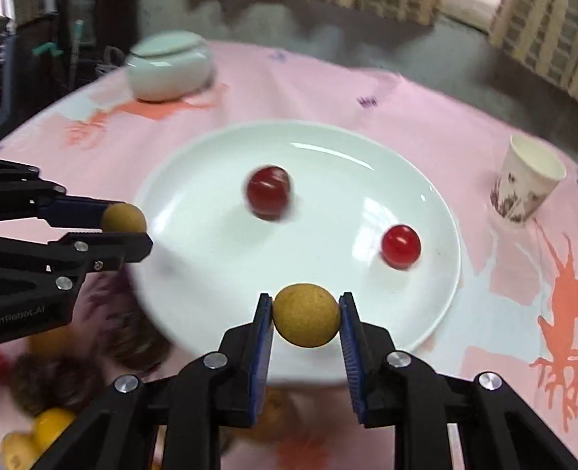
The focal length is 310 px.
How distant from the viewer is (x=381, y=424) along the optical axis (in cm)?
6.3

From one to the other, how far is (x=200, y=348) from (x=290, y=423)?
0.070 metres

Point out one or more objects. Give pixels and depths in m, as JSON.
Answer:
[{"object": "smaller tan fruit", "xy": [306, 308], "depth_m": 0.103}]

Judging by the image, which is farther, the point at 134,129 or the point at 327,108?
the point at 327,108

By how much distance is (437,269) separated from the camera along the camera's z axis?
0.682ft

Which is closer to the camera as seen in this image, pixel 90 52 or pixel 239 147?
pixel 239 147

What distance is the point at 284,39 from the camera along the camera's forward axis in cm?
91.3

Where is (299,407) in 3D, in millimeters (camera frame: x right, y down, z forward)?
(5, 105, 164)

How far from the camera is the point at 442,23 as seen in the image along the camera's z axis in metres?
0.642

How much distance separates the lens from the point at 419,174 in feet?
0.865

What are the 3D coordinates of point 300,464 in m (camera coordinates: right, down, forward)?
(0.004, 0.133, 0.140)

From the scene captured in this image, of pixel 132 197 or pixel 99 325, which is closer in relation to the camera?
pixel 99 325

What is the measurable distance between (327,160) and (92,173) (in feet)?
0.846

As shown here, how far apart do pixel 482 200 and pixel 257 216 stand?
242 mm

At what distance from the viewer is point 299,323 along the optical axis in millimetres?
100

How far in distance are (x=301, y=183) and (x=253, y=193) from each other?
0.062 metres

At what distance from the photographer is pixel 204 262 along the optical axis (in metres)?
0.223

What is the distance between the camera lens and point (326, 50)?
34.60 inches
